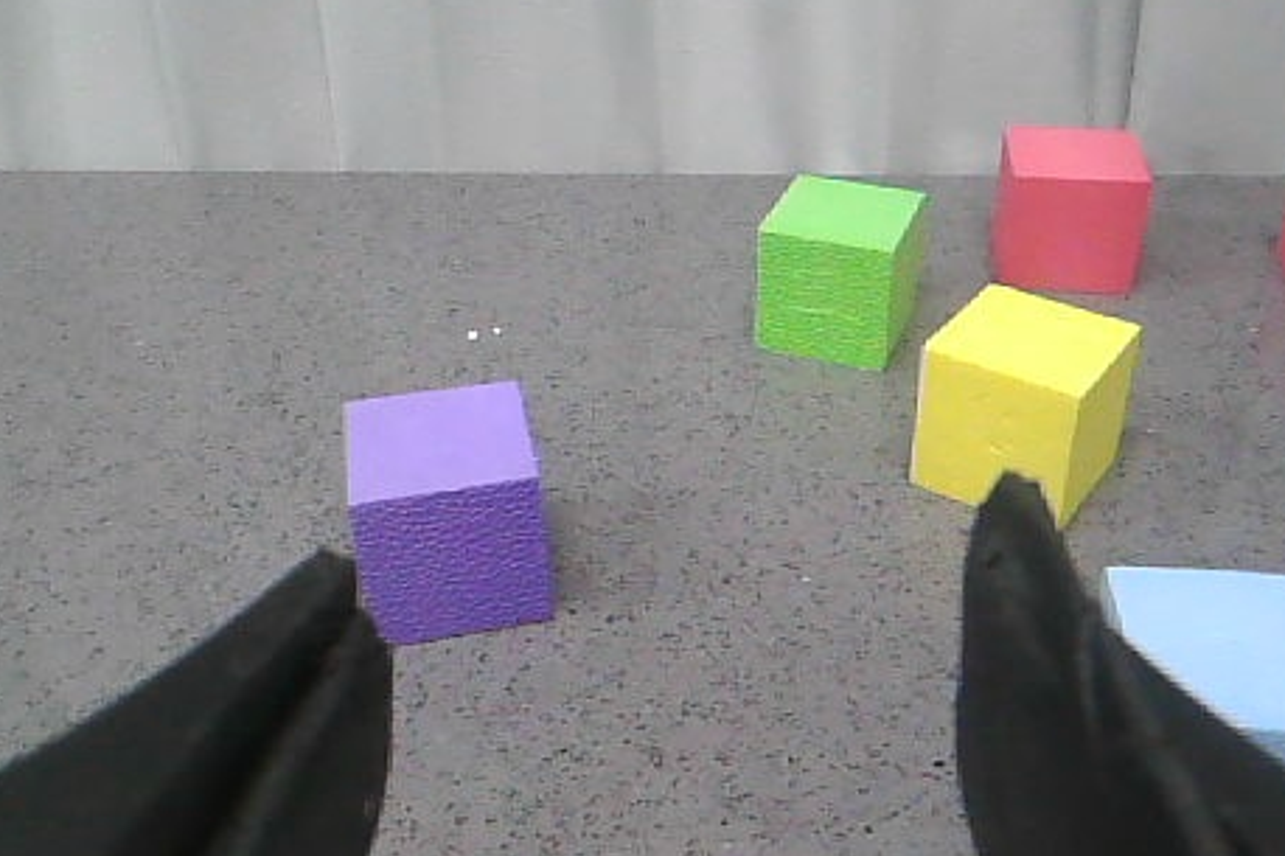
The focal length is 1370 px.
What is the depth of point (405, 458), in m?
0.445
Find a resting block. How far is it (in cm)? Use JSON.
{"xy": [1249, 644], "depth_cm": 37.3}
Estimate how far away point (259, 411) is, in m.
0.578
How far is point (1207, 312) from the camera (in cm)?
64.3
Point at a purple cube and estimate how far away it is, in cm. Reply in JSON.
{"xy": [447, 481], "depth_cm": 43.5}
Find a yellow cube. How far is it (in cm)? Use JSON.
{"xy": [1025, 377], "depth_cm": 48.2}
